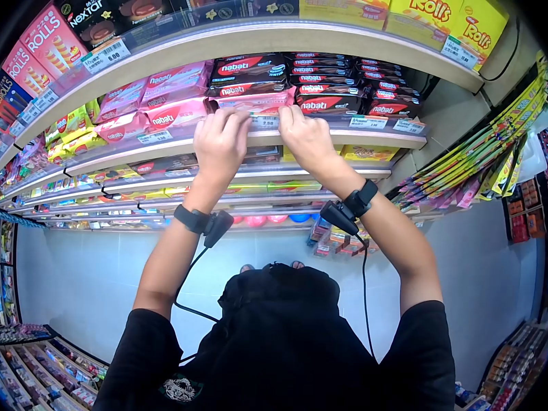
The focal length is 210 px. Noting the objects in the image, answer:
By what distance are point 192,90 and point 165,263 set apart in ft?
0.936

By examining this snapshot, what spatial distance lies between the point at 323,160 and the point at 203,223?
217 mm

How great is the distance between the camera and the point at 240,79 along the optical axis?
284 mm

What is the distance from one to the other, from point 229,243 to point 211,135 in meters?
1.086

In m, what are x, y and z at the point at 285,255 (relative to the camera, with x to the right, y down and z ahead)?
(0.082, 0.340, 1.421)

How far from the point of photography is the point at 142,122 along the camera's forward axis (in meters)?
0.324

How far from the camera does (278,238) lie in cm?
142.4

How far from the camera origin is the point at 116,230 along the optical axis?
1406mm

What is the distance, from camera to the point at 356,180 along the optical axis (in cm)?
29.9

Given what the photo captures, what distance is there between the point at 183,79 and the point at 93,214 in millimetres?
1301

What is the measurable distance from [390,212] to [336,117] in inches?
7.93

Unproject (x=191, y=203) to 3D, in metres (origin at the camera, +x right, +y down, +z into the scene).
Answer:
(-0.132, -0.004, 0.323)

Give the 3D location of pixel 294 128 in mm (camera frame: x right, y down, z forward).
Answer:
(31, -112, 291)

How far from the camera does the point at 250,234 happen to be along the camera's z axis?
1.373 m

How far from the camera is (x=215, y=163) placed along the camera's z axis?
304 millimetres

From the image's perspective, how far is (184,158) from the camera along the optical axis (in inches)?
19.73

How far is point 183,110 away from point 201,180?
0.139m

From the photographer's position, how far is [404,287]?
0.250 metres
